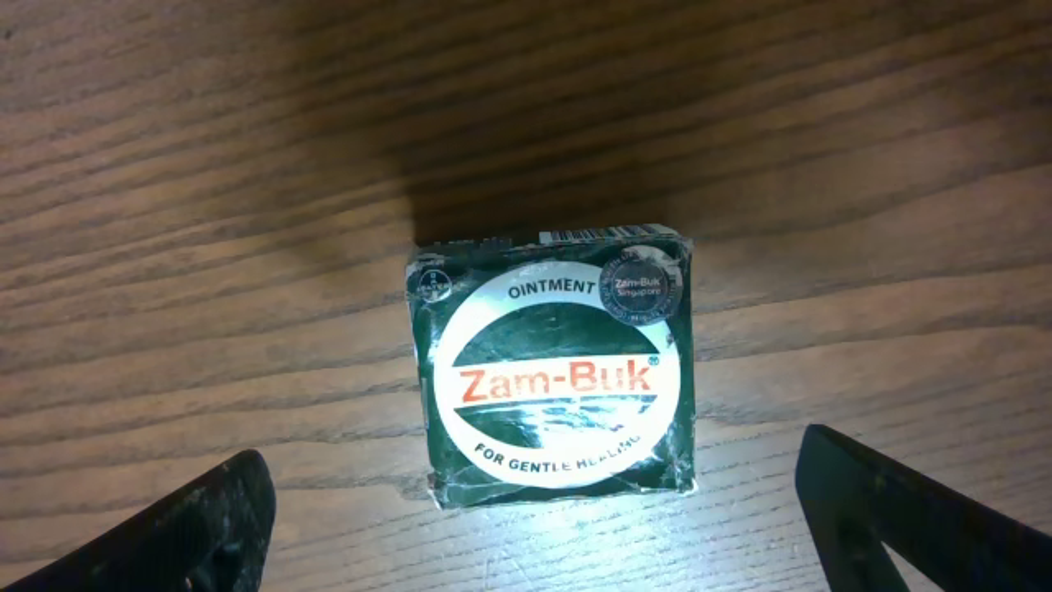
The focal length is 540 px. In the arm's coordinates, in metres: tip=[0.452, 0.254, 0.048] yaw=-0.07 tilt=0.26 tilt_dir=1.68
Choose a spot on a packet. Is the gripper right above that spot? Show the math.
Packet: at (549, 318)
Where the gripper would land: (526, 423)
Error right in the image: about 0.005 m
Error up in the image: about 0.025 m
Image right, in the arm's axes = (cos(yaw), sin(yaw)) = (cos(-0.07), sin(-0.07)) = (0.998, -0.070)
Image up, in the arm's axes = (-sin(yaw), cos(yaw)) = (0.070, 0.998)
Move = error right * image right + error up * image up = 0.005 * (0.998, -0.070) + 0.025 * (0.070, 0.998) = (0.007, 0.025) m
Goal = tip + move = (0.452, 0.254) + (0.007, 0.025) = (0.459, 0.279) m
Length of the move = sqrt(0.007^2 + 0.025^2) = 0.026 m
Lined up (within 0.02 m)? 0.026 >= 0.02, so no
